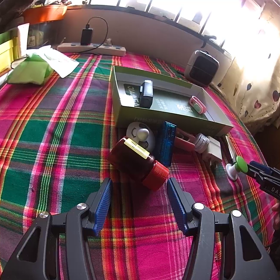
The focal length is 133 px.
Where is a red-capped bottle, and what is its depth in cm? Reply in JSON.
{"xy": [137, 161], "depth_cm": 11.8}
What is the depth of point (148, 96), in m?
0.196
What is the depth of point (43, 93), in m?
0.177
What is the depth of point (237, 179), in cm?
18.8
